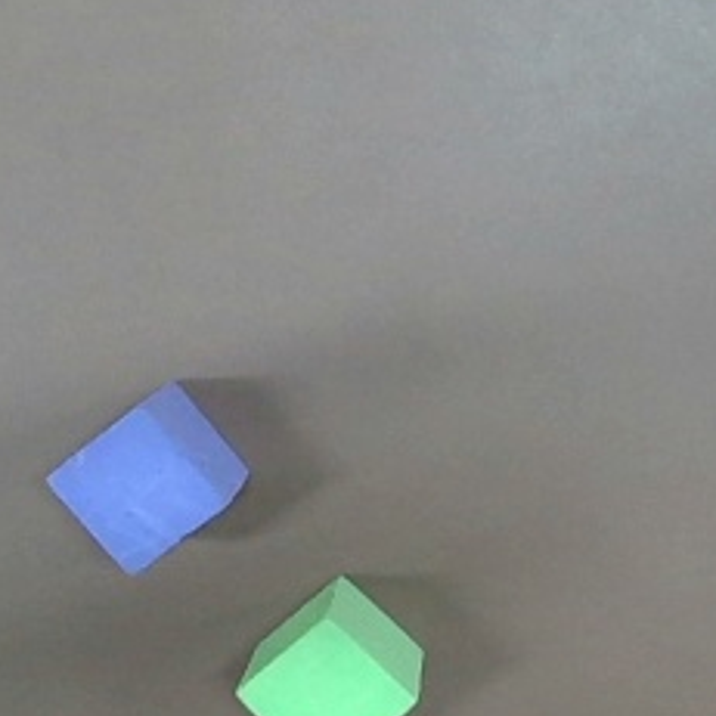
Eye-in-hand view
What's the actual width across the loose purple cube, in centimeters? Roughly is fine.
Answer:
Roughly 7 cm
Find a green cube. Give the pixel, then the depth in centimeters.
Answer:
(333, 674), 55 cm
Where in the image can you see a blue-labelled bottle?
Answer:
I can't find the blue-labelled bottle in this picture.
